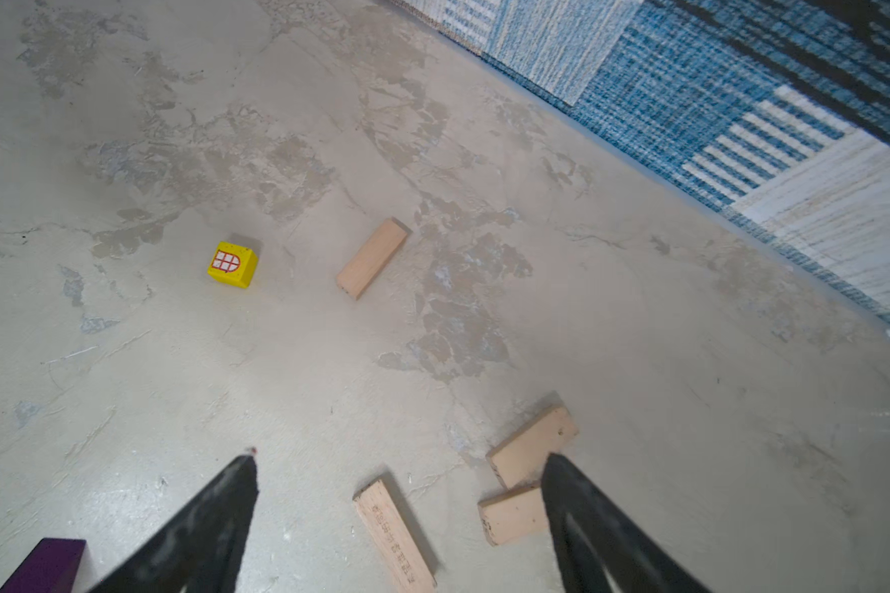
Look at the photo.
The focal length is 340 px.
Is the printed brick @ column 394, row 538 higher or lower than the gripper's aim point in the wrist camera, and by what distance?
Answer: 17.2 cm down relative to the gripper axis.
What is the projected distance from the fingertips to the printed brick @ column 394, row 538 along the approach direction?
Answer: Looks like 8.0 cm.
What is the lateral distance, with direction, from the gripper tips to the printed brick @ column 394, row 538?
Answer: Just about 0.3 cm to the left.
